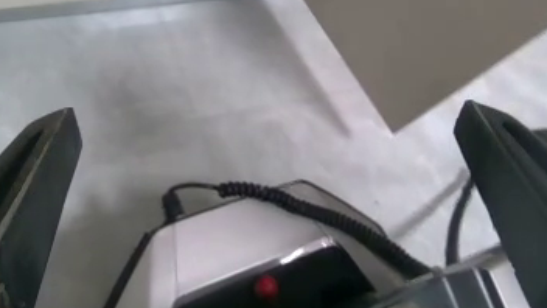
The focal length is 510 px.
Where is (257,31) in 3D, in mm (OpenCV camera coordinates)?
(-40, -274, 1124)

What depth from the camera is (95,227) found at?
2.763 feet

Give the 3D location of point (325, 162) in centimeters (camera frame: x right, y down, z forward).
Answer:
(10.4, 1.7, 106.6)

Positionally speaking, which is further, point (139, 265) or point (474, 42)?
point (474, 42)

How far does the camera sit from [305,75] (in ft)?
3.708

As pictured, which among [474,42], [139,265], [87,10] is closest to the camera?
[139,265]

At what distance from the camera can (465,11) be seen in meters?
0.762

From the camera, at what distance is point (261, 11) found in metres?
1.151

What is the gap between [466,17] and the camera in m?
0.763

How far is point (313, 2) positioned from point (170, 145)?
405 millimetres

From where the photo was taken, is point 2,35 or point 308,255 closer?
point 308,255

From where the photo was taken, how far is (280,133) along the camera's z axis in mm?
1052

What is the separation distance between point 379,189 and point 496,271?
23.45 inches

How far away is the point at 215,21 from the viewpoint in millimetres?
1093

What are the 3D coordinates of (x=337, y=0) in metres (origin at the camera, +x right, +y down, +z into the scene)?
(0.119, -0.290, 0.961)

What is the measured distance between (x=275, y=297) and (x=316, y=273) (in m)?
0.069

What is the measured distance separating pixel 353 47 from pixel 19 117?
627mm

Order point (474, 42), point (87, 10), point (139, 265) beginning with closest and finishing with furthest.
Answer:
point (139, 265) → point (474, 42) → point (87, 10)

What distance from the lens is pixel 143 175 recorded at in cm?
90.8

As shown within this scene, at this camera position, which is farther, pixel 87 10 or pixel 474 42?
pixel 87 10

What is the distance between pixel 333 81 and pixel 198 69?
12.41 inches

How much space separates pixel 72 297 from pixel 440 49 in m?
0.715

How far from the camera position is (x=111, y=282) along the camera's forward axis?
823 millimetres
